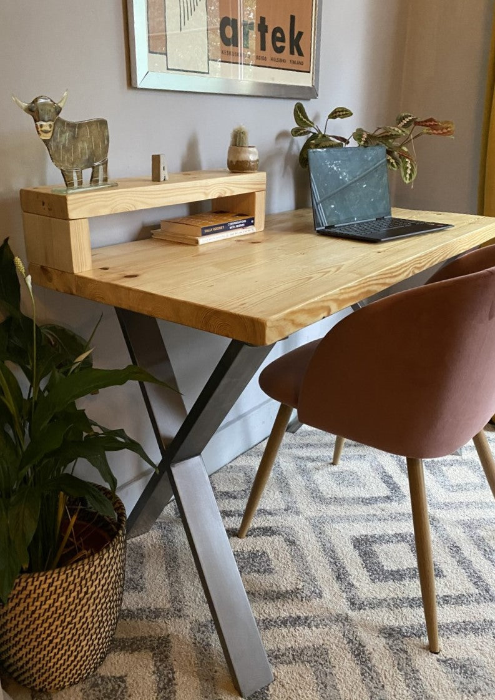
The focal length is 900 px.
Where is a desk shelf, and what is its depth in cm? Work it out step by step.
Position in the image: (75, 210)
Endpoints: (24, 231), (264, 180)
Apparent size = sqrt((264 - 24)^2 + (231 - 180)^2) = 245 px
Physical size: about 48.7 cm
Distance from the camera = focal length * physical size / apparent size = 900 * 48.7 / 245 = 178.9 cm
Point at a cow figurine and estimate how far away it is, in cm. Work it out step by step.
Position in the image: (70, 140)
Endpoints: (12, 95), (107, 182)
Apparent size = sqrt((107 - 12)^2 + (182 - 95)^2) = 129 px
Physical size: about 25.2 cm
Distance from the camera = focal length * physical size / apparent size = 900 * 25.2 / 129 = 175.8 cm
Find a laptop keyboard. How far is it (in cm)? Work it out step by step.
Position in the image: (373, 225)
Endpoints: (329, 227), (414, 221)
Apparent size = sqrt((414 - 329)^2 + (227 - 221)^2) = 85 px
Physical size: about 21.5 cm
Distance from the camera = focal length * physical size / apparent size = 900 * 21.5 / 85 = 227.6 cm
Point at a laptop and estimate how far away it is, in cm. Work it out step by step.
Position in the image: (356, 196)
Endpoints: (307, 154), (415, 235)
Apparent size = sqrt((415 - 307)^2 + (235 - 154)^2) = 135 px
Physical size: about 34.5 cm
Distance from the camera = focal length * physical size / apparent size = 900 * 34.5 / 135 = 230.0 cm
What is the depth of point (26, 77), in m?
1.793
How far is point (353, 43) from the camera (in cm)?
269.6
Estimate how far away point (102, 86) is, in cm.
193.3
